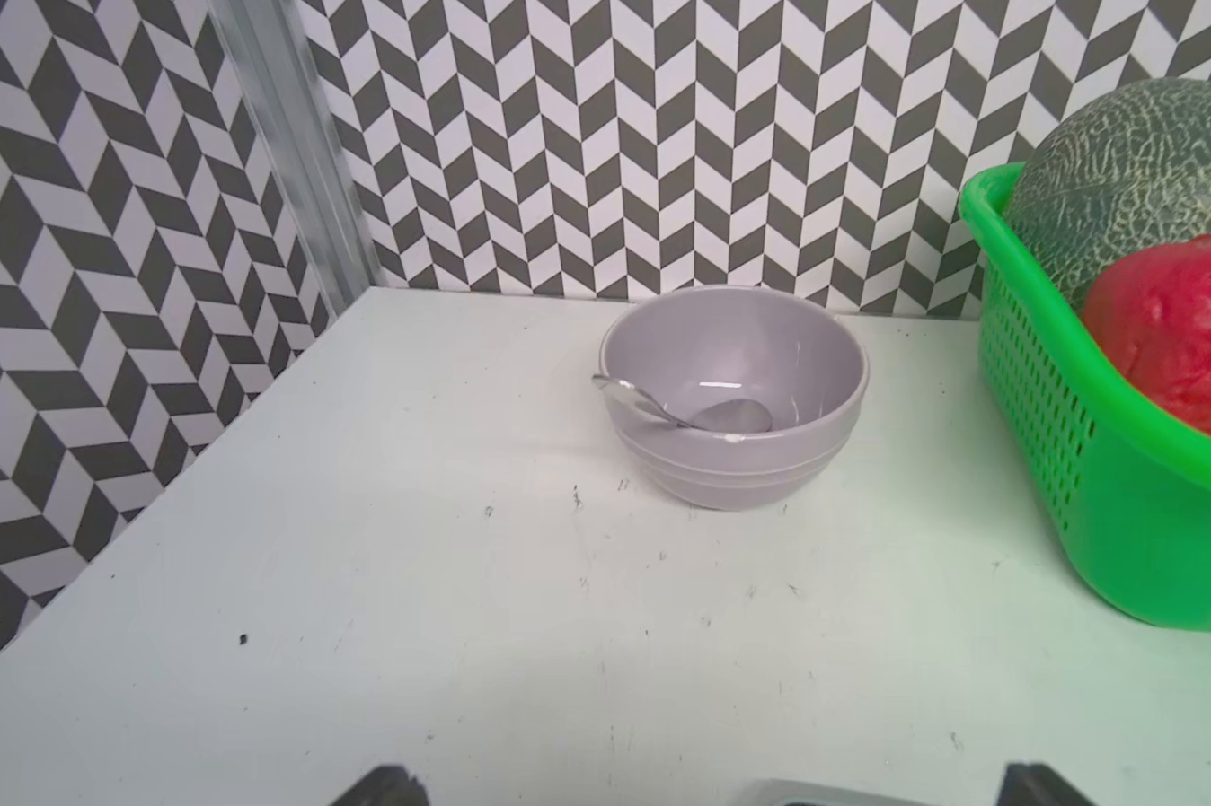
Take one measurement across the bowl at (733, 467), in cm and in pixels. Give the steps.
True size ≈ 12.3 cm
Opposite edges: (599, 361), (851, 430)
Size in the image = sqrt((851 - 599)^2 + (430 - 361)^2) = 261 px
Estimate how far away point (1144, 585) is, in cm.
22.4
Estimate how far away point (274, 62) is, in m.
0.370
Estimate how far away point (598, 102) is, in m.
0.393
